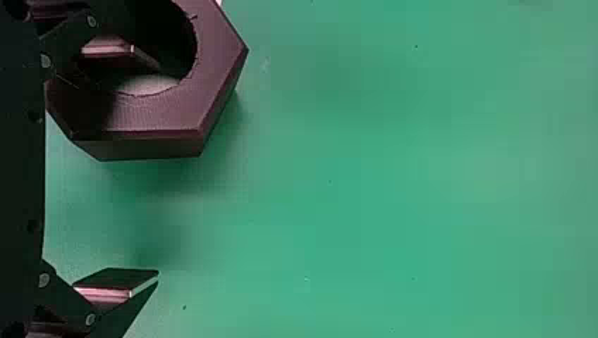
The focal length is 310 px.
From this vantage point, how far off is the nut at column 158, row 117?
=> 0.130m.
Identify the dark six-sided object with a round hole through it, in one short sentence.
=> It is a large hex nut, possibly a model of one.
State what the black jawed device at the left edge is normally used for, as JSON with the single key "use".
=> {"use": "gripping and holding objects"}
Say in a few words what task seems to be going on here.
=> Picking up or placing a nut
